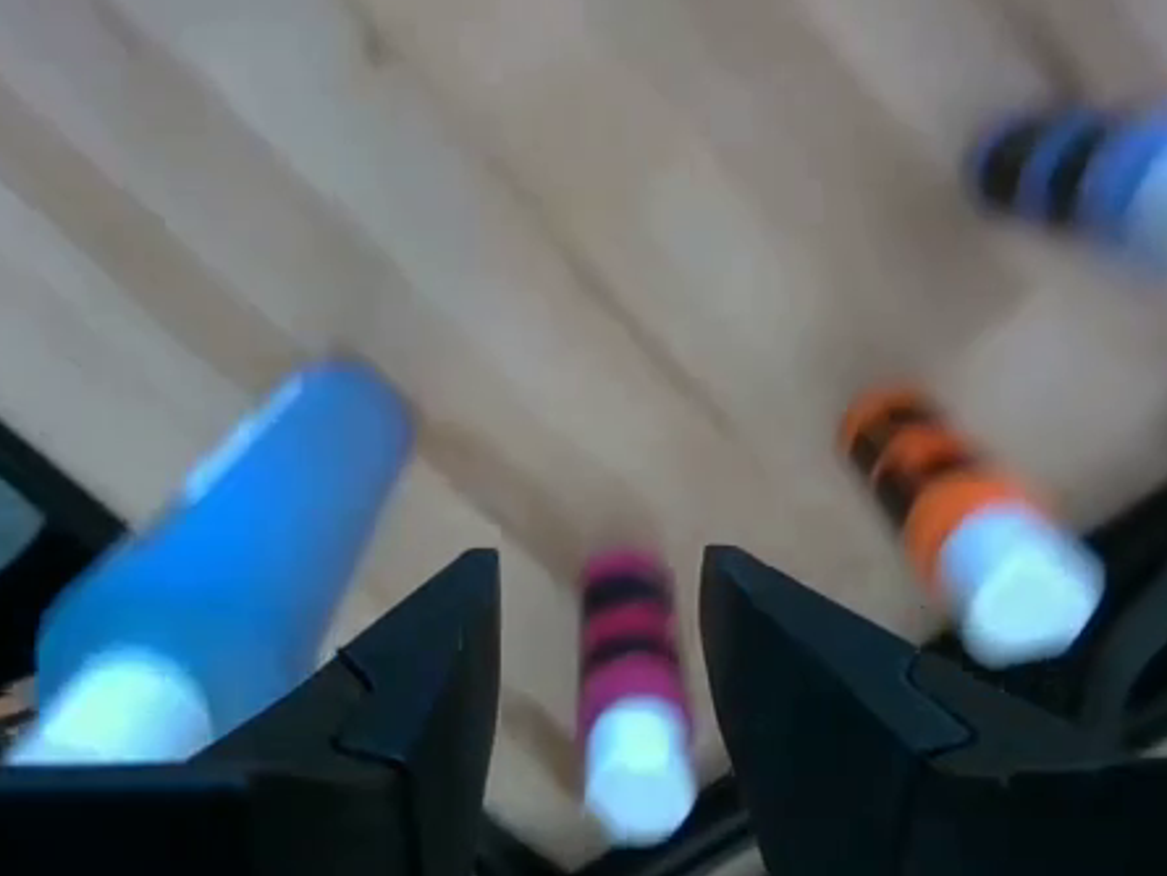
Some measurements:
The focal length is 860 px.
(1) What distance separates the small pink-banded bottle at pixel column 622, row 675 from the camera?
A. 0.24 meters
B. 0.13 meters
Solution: A
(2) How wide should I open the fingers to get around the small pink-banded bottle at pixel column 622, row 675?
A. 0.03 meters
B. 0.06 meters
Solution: A
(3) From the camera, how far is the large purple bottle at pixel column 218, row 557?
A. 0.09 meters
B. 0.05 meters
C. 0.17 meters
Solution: C
